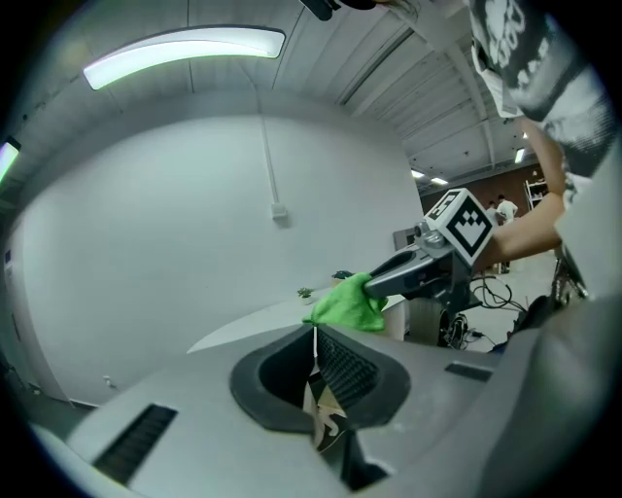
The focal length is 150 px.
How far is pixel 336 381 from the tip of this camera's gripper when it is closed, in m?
0.05

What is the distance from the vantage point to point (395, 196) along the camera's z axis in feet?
4.86

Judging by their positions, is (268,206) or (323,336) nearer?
(323,336)

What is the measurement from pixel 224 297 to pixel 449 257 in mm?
968

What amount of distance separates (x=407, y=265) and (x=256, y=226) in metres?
0.86

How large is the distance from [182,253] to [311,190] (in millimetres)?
948

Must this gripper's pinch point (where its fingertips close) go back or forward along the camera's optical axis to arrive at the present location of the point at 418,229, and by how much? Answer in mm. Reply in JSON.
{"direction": "forward", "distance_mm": 92}

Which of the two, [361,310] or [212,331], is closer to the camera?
[361,310]

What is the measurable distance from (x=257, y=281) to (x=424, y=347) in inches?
35.52

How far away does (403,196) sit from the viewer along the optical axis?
1.56 meters

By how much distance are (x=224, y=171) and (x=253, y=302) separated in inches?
33.47

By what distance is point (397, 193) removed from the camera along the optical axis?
151.4 cm

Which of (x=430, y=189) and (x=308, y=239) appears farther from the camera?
(x=430, y=189)

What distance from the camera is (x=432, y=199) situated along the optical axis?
438.7cm

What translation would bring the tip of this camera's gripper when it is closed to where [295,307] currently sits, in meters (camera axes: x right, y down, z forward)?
(-0.104, 0.275, 0.680)

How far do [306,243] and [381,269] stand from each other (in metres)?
0.80

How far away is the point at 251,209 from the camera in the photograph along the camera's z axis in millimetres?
864

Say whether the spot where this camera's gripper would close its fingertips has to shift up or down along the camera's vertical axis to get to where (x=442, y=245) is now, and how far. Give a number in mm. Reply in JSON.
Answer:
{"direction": "up", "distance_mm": 59}

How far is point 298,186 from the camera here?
39.52 inches

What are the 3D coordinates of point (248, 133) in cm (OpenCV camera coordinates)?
(-47.7, -85.5, 86.1)

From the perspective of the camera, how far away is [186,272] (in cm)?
68.5

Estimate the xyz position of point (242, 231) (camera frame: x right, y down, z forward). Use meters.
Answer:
(-0.429, -0.113, 0.836)

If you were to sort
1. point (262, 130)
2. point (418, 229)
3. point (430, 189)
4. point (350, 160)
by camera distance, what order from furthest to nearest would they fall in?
point (430, 189), point (350, 160), point (262, 130), point (418, 229)

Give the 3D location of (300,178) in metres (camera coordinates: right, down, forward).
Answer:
(-0.090, -0.524, 1.013)

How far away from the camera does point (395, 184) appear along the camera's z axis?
1.50 metres

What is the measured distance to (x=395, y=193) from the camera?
1484 millimetres

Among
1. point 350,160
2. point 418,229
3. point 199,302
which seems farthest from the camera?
point 350,160
